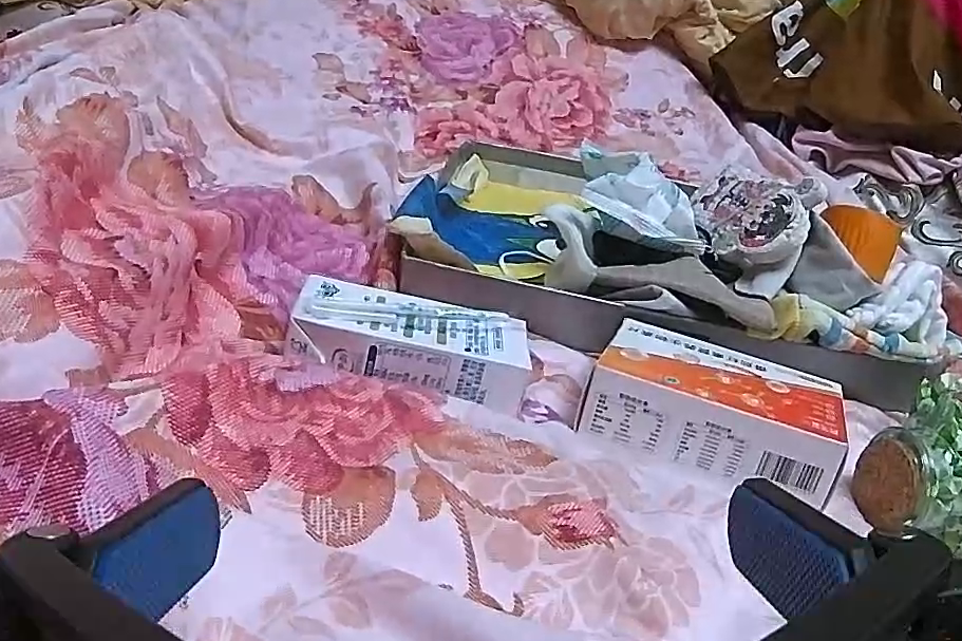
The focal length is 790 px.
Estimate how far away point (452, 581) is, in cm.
25.0
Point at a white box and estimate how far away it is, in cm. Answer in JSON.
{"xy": [413, 344], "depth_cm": 35.8}
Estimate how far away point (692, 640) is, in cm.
25.6
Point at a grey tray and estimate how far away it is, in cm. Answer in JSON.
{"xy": [495, 289], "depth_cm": 44.5}
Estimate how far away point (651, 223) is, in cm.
44.2
